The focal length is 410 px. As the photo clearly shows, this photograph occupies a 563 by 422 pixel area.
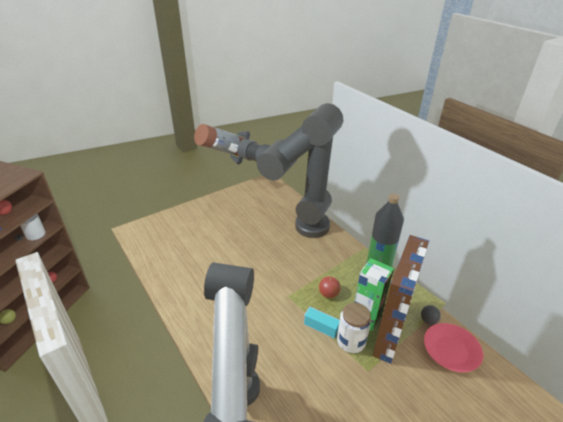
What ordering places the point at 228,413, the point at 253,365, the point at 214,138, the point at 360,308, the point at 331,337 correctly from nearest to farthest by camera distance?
1. the point at 228,413
2. the point at 253,365
3. the point at 360,308
4. the point at 331,337
5. the point at 214,138

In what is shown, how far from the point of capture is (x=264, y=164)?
4.430 ft

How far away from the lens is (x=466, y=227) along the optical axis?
152.4cm

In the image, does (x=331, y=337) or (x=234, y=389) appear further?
(x=331, y=337)

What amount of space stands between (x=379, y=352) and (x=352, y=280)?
0.297 metres

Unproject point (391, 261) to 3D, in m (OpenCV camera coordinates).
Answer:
(0.360, 0.167, 1.331)

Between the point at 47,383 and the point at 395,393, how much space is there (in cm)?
175.0

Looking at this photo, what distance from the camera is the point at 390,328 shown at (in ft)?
3.417

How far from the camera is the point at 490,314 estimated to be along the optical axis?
5.162ft

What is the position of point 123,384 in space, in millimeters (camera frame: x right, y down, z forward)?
(-771, 846, 1988)

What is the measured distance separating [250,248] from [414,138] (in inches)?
30.11

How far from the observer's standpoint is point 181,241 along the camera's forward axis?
4.956 ft

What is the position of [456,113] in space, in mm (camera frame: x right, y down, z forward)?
(1092, -609, 2545)

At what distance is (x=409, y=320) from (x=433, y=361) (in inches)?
5.56

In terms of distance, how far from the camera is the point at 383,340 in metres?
1.077

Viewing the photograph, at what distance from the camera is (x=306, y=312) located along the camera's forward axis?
120.2 centimetres

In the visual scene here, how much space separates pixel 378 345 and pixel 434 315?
0.703 feet

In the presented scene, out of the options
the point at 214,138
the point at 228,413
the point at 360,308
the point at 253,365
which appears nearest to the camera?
the point at 228,413

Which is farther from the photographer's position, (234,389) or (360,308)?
(360,308)

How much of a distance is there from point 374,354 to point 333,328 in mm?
130

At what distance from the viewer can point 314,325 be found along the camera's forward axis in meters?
1.198

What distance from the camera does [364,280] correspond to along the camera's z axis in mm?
1114
